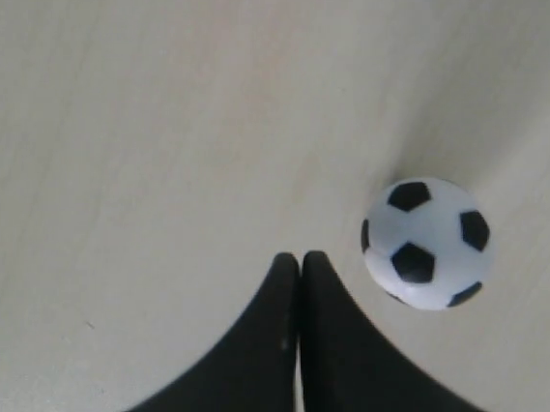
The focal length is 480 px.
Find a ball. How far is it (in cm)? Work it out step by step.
Pixel: (425, 237)
Endpoints: (427, 178), (427, 309)
Span in pixels = 309 - 178 = 131 px
Real span ≈ 3.3 cm
Distance = focal length · real span / span in pixels = 480 · 3.3 / 131 = 12.1 cm
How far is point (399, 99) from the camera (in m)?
0.14
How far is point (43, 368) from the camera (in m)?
0.15
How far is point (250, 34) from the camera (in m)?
0.13
